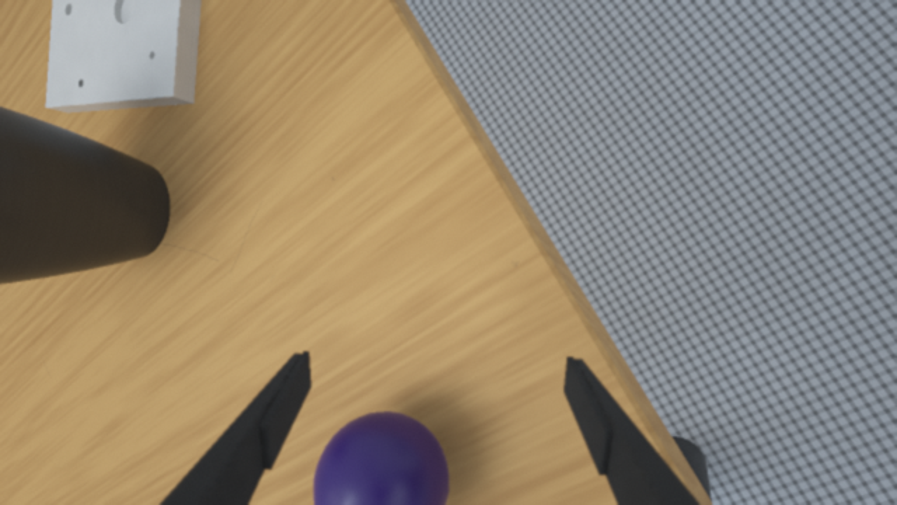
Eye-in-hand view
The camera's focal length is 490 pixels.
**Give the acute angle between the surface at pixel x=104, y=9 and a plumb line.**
90°

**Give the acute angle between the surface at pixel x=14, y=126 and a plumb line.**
7°

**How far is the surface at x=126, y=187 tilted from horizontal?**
78°

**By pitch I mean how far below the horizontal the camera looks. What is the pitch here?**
65°

